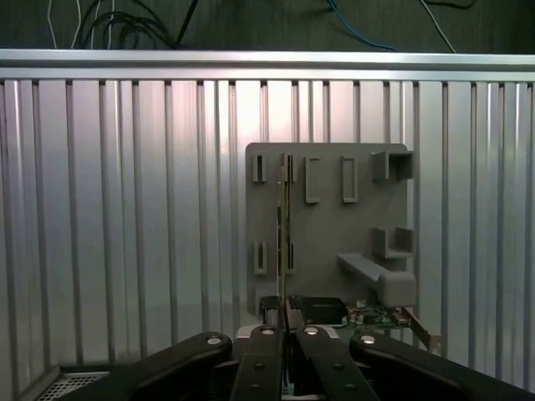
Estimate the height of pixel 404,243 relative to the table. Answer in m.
~0.030 m

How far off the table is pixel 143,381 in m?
~0.340 m

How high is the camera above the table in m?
~0.419 m

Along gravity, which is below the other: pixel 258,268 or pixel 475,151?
pixel 475,151

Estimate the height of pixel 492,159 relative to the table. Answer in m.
~0.000 m

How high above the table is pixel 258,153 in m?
~0.031 m

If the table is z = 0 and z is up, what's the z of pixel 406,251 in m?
~0.039 m

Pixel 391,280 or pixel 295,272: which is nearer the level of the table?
pixel 295,272

